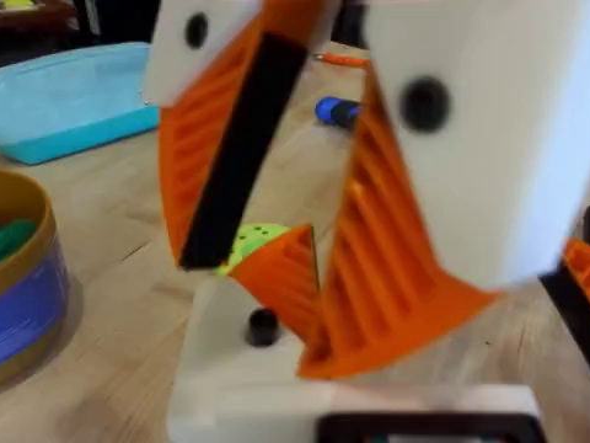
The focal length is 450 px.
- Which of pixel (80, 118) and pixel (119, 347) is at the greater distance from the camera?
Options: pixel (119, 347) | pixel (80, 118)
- pixel (80, 118)
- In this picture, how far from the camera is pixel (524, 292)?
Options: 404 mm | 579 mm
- 404 mm
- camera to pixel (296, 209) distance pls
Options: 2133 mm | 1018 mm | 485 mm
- 485 mm
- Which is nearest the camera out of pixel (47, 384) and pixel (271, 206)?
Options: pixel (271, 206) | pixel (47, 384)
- pixel (47, 384)
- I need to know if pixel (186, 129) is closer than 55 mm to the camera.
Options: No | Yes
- No
